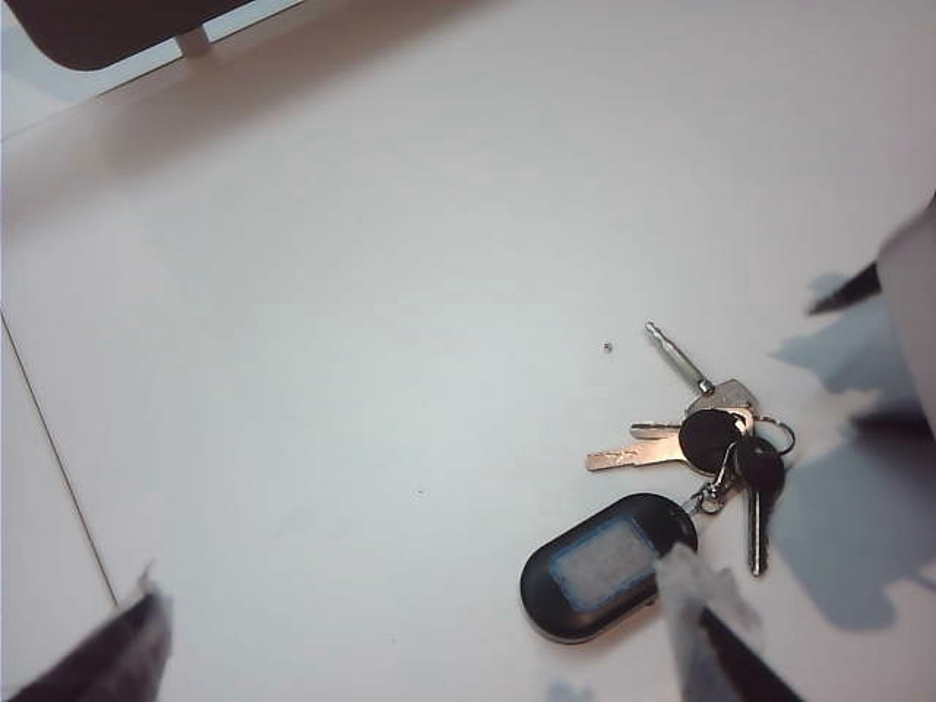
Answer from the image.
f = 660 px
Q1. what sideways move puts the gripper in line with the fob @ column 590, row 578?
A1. right 47 millimetres

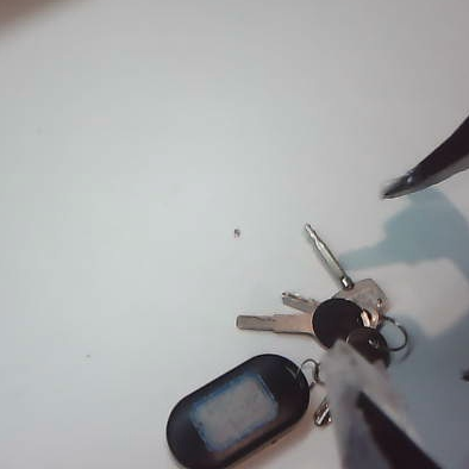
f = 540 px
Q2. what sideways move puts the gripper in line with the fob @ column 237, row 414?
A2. right 35 millimetres

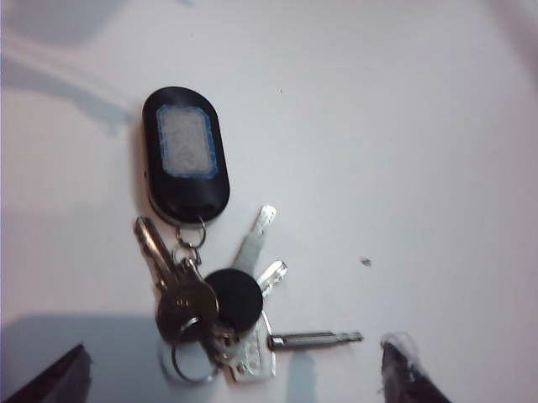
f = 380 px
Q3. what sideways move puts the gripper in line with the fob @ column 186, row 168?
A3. left 31 millimetres

